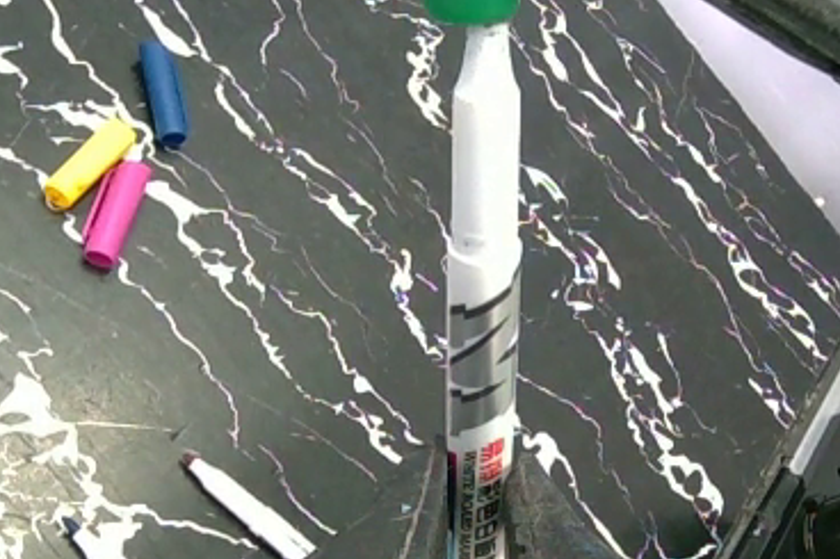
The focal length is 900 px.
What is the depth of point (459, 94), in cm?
10.6
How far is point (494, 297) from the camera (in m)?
0.119
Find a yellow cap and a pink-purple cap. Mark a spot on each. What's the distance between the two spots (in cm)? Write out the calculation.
Yellow cap: at (115, 138), depth ≈ 32.6 cm
Pink-purple cap: at (119, 197), depth ≈ 31.9 cm
Offset across the image ≈ 2.4 cm
Depth offset = 32.6 − 31.9 = 0.7 cm
Straight-line distance = √(offset across the image² + depth offset²) = √(2.4² + 0.7²) = 2.5 cm
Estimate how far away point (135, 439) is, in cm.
30.1
